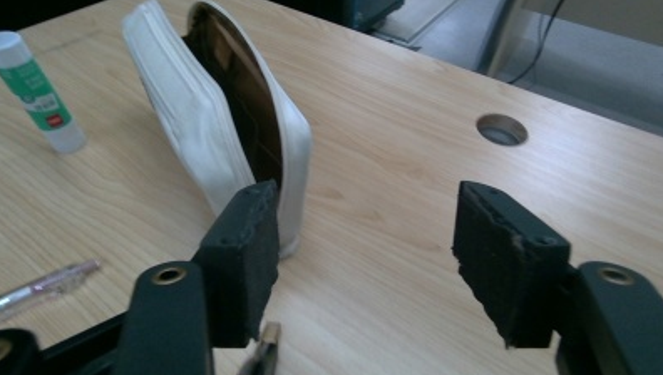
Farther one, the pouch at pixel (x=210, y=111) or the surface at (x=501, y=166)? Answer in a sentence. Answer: The surface at (x=501, y=166), it's more distant.
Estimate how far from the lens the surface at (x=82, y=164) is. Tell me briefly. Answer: 306 millimetres.
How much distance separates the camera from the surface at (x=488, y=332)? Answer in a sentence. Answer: Its depth is about 223 millimetres.
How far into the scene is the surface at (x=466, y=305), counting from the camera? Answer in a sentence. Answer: The camera is 234 millimetres from the surface at (x=466, y=305).
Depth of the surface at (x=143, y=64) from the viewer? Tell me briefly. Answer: Looks like 228 millimetres.
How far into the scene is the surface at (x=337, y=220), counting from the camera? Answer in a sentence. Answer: It's about 276 millimetres away.
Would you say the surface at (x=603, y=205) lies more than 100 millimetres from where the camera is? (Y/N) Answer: Y
